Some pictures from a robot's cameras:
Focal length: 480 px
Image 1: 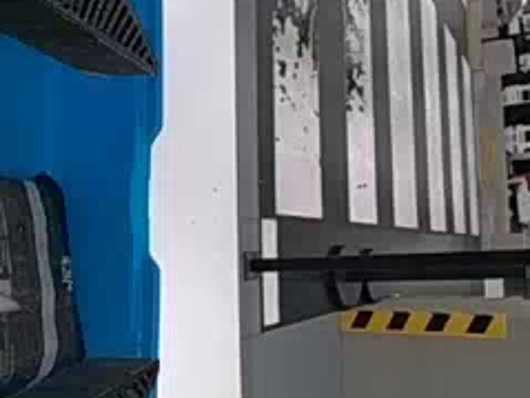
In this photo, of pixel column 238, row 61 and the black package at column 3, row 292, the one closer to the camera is the black package at column 3, row 292.
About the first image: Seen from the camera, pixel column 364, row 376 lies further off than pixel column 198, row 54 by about 1.84 meters.
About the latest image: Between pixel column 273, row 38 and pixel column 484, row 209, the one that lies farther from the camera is pixel column 484, row 209.
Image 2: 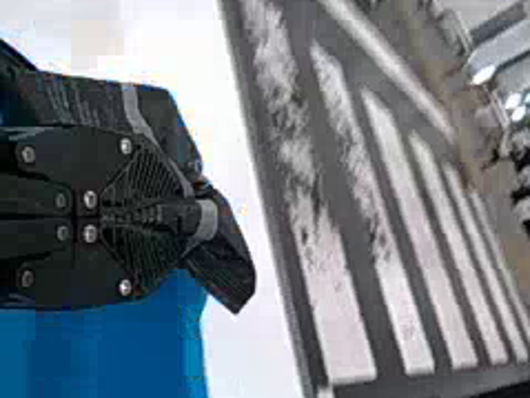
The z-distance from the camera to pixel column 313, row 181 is 2.47 meters.
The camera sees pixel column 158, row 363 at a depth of 0.27 meters.
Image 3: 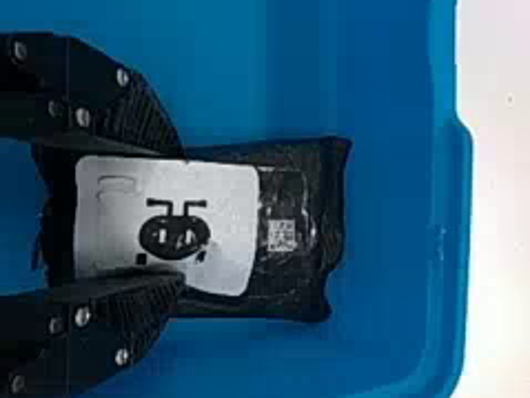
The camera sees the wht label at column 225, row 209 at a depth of 0.20 meters.
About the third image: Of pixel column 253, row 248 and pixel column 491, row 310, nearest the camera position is pixel column 253, row 248.
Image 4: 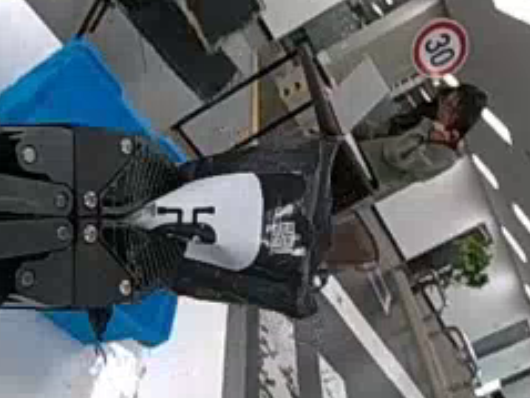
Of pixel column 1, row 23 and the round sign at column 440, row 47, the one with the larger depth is the round sign at column 440, row 47.
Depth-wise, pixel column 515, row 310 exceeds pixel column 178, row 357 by 6.72 meters.
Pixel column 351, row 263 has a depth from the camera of 2.66 meters.
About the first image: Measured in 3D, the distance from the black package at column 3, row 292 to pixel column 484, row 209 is 6.68 meters.
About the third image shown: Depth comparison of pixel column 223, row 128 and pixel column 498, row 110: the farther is pixel column 498, row 110.
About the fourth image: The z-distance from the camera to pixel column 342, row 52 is 5.97 meters.
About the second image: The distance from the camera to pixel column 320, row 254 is 2.19 meters.
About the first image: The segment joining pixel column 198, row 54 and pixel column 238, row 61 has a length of 1.42 meters.
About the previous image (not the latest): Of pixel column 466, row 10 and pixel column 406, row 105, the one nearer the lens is pixel column 406, row 105.
